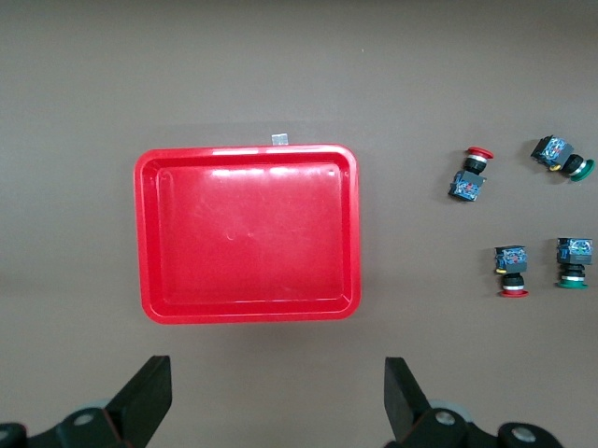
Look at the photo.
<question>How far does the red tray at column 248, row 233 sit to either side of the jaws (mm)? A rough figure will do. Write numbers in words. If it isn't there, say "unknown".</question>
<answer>seventy-five millimetres to the left</answer>
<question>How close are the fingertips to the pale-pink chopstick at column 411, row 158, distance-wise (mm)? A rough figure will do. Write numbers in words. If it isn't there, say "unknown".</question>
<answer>unknown</answer>
